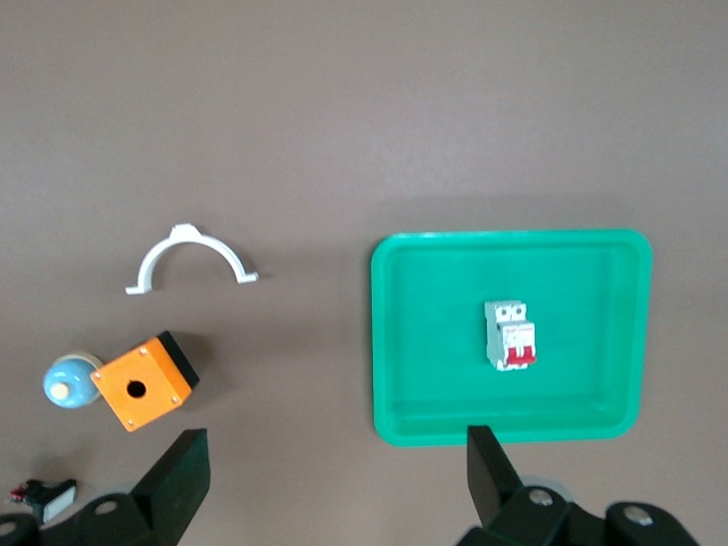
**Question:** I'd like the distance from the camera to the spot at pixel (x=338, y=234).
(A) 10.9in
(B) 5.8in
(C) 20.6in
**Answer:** (C)

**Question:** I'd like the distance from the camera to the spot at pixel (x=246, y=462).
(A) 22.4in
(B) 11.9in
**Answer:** (A)

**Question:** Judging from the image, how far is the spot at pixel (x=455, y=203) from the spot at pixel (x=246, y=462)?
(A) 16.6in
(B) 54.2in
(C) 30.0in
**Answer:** (A)

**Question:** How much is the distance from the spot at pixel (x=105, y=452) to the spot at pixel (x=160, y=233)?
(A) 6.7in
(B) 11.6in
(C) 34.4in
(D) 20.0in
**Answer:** (B)

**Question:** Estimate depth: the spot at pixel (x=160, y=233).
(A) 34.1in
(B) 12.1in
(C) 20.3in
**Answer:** (C)

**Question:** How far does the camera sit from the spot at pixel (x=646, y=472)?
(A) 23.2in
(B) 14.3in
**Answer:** (A)

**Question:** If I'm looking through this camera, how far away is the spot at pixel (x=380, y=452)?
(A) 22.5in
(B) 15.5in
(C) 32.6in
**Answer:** (A)

